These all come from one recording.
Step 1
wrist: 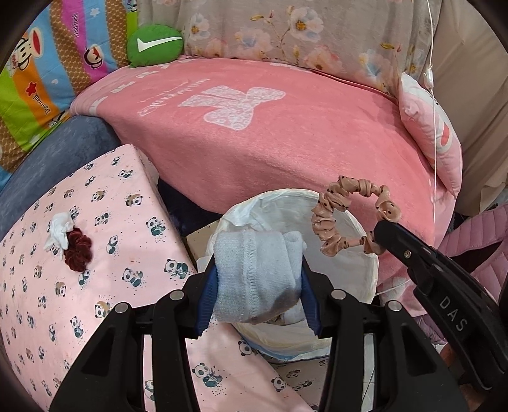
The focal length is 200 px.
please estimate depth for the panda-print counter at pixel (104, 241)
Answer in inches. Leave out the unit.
9.8
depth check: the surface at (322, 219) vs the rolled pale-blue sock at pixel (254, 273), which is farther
surface at (322, 219)
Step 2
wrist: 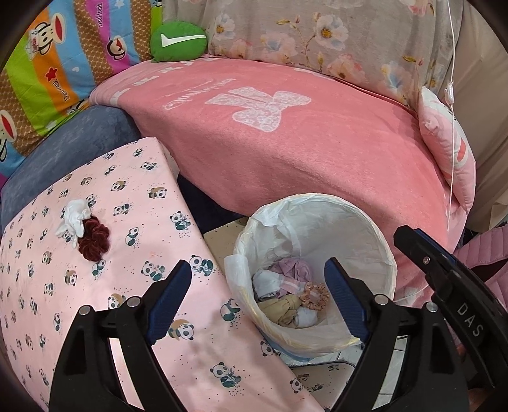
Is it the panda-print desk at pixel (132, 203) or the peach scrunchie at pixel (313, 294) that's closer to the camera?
panda-print desk
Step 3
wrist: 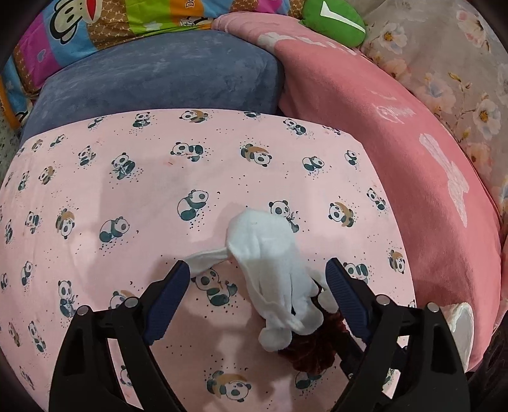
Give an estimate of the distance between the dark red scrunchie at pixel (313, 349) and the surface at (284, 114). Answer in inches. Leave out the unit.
22.5
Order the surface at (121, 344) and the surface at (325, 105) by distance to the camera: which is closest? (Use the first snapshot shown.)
surface at (121, 344)
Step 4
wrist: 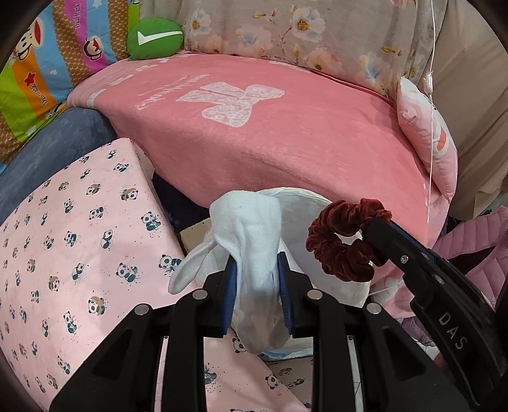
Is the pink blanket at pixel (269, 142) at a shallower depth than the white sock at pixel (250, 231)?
no
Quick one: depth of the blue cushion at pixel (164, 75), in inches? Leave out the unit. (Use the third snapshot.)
12.1
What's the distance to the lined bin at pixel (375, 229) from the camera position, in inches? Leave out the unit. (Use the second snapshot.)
11.0
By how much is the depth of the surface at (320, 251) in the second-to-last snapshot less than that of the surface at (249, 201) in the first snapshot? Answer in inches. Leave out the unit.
4.8
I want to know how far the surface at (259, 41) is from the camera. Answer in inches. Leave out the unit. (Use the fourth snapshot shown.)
26.9
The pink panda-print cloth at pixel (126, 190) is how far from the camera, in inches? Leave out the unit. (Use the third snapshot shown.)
6.3
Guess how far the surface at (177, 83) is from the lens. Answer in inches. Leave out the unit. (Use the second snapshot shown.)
21.5
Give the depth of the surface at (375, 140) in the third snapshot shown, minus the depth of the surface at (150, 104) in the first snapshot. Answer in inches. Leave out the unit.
-5.2
